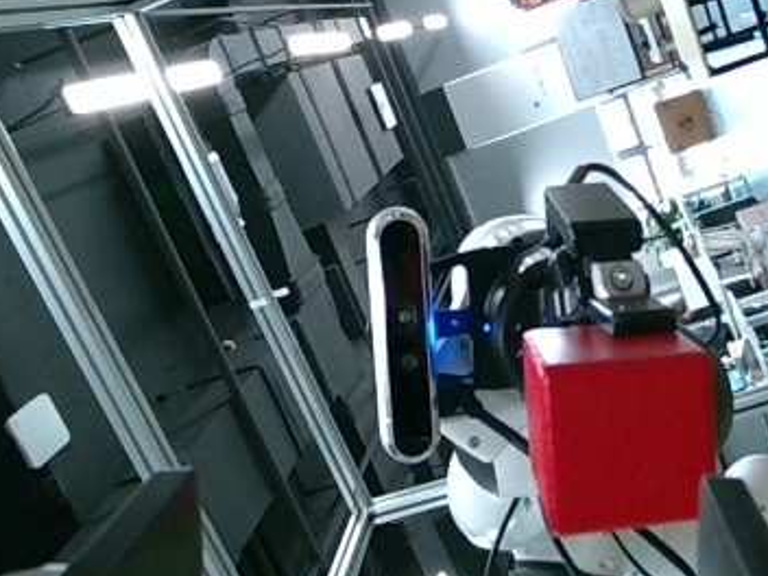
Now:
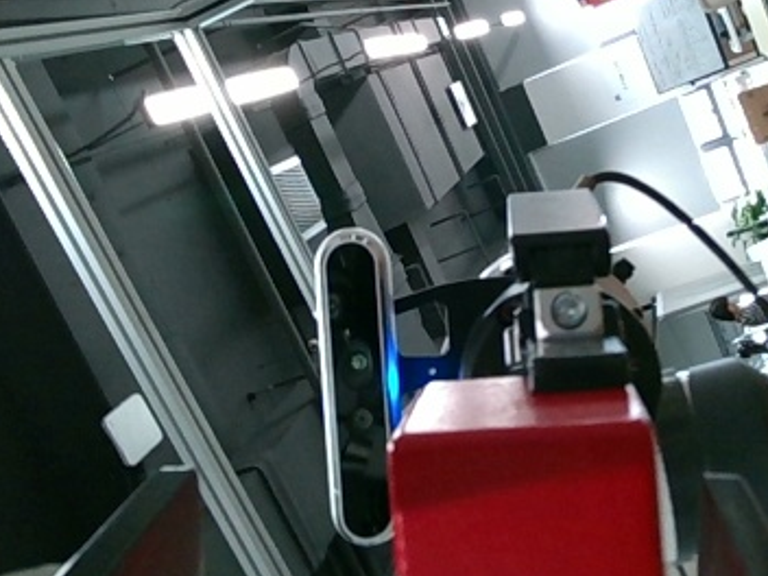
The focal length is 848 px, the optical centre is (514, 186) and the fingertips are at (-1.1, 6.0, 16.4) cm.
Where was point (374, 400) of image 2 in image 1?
[418, 346]
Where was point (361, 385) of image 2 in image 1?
[406, 335]
